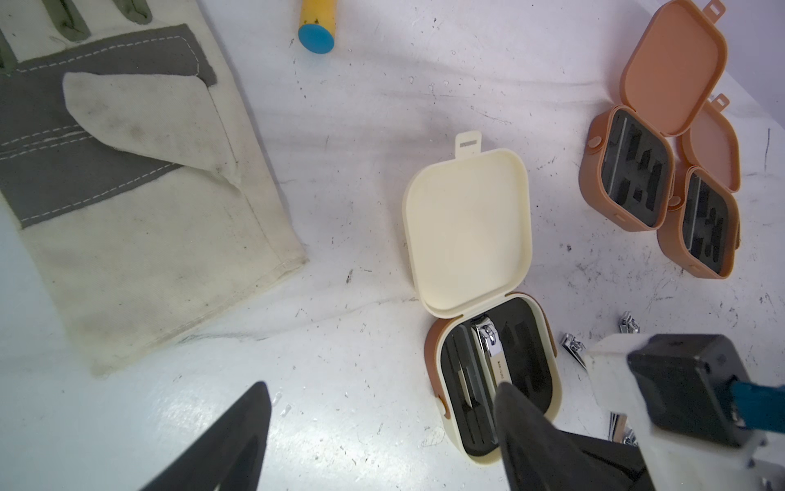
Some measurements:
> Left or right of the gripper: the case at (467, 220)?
right
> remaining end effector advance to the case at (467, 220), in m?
roughly 0.132 m
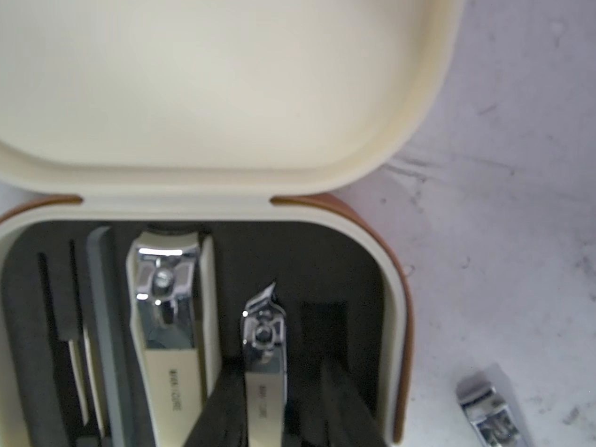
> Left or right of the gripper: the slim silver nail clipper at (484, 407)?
right
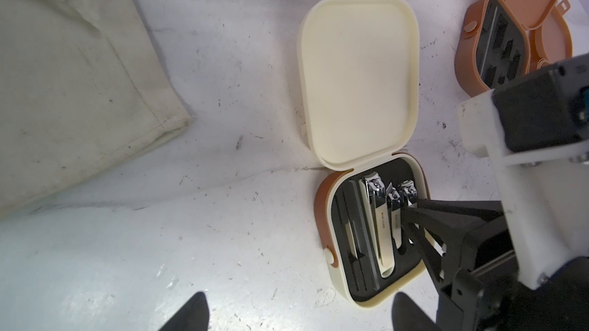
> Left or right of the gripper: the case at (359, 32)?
right
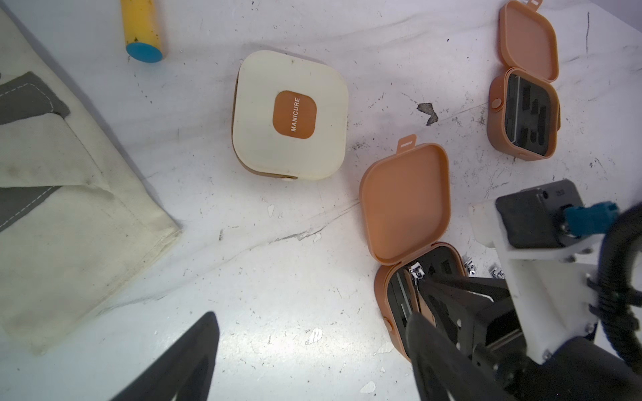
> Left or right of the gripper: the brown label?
left
